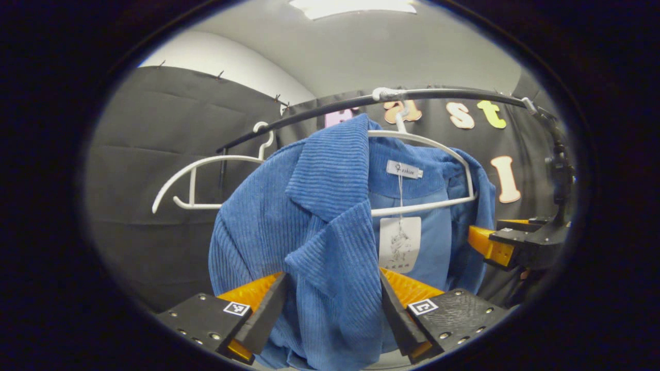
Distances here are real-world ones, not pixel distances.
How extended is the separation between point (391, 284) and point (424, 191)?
140 millimetres

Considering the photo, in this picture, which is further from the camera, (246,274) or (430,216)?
(430,216)

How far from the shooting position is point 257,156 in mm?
1023

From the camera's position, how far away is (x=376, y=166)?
17.8 cm

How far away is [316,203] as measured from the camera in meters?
0.132

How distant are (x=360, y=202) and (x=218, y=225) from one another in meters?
0.127

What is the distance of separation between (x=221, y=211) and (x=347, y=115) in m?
1.084

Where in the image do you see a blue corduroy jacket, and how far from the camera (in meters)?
(330,169), 0.136 meters

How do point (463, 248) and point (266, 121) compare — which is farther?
point (266, 121)

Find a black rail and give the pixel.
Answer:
(412, 95)

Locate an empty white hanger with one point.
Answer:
(193,185)

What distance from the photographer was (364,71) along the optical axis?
1.795m

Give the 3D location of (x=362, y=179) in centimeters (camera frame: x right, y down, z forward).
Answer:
(2.6, -0.7, 12.9)

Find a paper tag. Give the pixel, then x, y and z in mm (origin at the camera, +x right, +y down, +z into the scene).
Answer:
[400, 242], at (83, 76, 173)

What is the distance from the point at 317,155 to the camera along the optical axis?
14.3 cm

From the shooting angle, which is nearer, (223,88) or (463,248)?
(463,248)

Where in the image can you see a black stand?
(560, 169)

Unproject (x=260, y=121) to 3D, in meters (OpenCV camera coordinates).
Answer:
(-0.533, -0.567, 1.083)

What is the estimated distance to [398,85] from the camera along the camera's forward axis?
88.8 cm

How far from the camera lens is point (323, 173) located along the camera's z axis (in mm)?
136

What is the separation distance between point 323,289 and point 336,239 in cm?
5.6

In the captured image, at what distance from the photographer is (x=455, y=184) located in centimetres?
20.6
